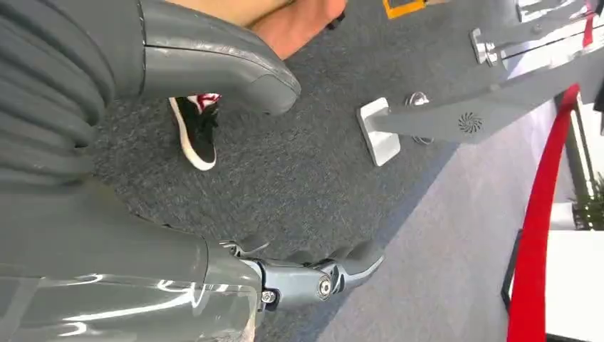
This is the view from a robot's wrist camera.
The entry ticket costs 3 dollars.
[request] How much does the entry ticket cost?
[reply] The entry ticket costs 3 dollars.
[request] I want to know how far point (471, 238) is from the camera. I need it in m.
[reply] Approx. 2.54 m.
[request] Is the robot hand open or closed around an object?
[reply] The grey robot hand at the bottom looks open, with no object visible in its grip.
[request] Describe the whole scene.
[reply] Grey robot body parts fill the left side and bottom of the view, above a dark grey carpet. A person's foot in a black shoe with a white sole is visible, along with grey metal posts. A red band runs down the right side in front of a paler floor area.
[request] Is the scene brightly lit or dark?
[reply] The scene is brightly lit, with the right side looking especially bright.
